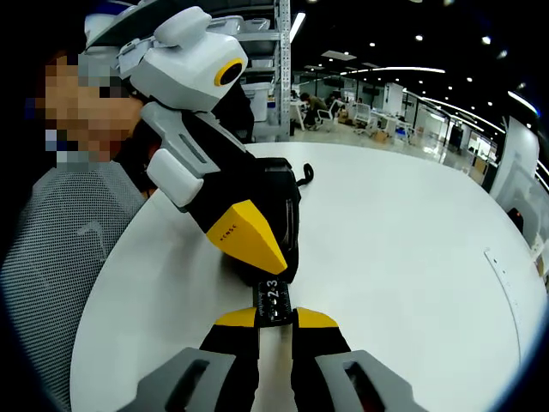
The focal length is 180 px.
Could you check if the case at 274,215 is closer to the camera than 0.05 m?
no
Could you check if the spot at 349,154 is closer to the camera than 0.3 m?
no
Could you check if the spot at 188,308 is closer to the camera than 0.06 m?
no
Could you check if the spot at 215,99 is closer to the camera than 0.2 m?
yes
